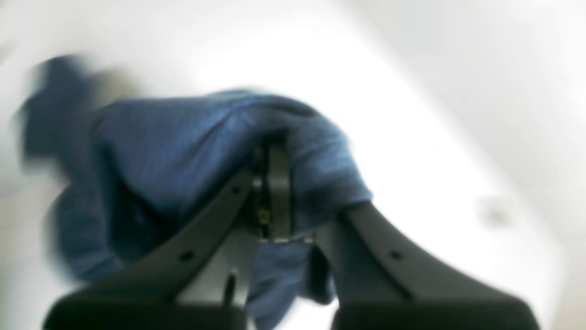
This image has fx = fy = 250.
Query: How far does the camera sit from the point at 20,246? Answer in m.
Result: About 0.252 m from the camera.
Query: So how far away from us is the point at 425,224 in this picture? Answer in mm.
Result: About 431 mm from the camera.
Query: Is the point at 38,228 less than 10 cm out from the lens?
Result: No.
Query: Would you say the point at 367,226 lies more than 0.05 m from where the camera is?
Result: Yes.
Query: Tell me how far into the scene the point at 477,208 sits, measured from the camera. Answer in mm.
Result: It's roughly 490 mm from the lens.
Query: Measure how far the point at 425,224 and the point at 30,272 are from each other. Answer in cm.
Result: 52.5 cm
